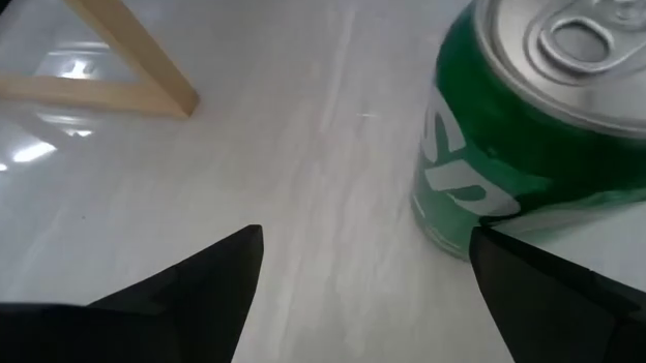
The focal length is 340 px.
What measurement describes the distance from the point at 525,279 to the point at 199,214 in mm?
175

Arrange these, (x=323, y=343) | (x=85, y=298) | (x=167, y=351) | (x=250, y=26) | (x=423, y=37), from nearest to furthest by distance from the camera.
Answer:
(x=167, y=351) → (x=323, y=343) → (x=85, y=298) → (x=423, y=37) → (x=250, y=26)

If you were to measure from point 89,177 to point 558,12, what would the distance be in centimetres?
26.5

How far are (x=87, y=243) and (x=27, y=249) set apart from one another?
4.3 cm

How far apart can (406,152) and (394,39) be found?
0.290 feet

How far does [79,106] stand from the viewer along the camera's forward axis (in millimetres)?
255

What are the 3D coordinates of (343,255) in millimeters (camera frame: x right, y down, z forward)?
(11, 40, 179)

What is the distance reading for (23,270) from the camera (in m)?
0.208

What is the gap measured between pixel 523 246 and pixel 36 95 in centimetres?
33.7

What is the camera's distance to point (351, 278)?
173mm

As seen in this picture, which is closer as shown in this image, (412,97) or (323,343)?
(323,343)

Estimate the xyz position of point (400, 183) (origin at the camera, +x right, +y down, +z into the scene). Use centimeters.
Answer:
(4.4, 0.1, 19.0)

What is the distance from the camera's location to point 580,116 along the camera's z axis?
0.212ft

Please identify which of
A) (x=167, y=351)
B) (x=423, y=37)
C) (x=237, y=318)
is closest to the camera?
(x=167, y=351)

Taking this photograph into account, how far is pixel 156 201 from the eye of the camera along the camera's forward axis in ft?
0.696

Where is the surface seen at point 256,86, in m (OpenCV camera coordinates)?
(-0.047, -0.067, 0.236)

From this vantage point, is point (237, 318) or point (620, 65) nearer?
point (620, 65)

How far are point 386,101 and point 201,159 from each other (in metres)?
0.125

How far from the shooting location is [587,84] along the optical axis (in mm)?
66

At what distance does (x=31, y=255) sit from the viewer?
21.1cm

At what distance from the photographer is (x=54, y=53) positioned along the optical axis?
29.0 centimetres

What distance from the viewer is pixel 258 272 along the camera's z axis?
4.05 inches

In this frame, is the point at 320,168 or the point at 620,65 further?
the point at 320,168
